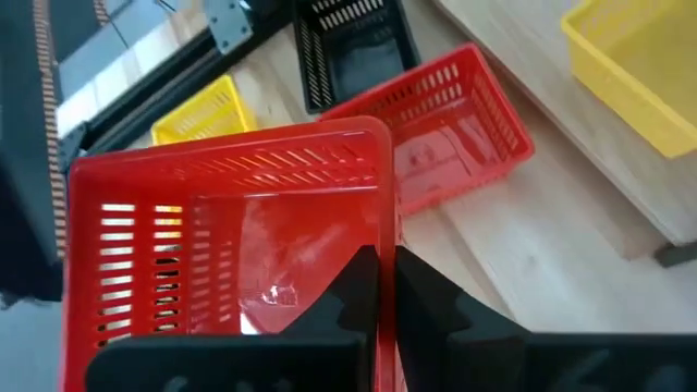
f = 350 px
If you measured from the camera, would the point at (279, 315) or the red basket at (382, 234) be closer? the red basket at (382, 234)
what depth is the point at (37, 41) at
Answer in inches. 101.1 in
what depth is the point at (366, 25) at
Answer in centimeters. 40.6 cm
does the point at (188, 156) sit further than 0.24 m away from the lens no
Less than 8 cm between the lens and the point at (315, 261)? no
